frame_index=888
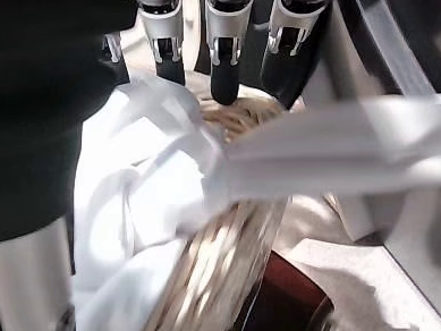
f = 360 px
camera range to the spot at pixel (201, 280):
11.9 cm
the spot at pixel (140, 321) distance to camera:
11.1 cm
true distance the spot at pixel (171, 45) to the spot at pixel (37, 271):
10.8 cm
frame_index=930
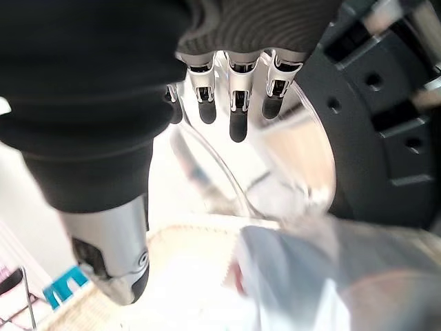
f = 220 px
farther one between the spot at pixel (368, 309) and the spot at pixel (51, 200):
the spot at pixel (368, 309)
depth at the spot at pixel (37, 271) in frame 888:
6.6 cm
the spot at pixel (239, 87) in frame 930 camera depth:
13.6 cm
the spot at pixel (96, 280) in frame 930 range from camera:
8.1 cm
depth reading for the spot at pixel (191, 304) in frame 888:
11.7 cm
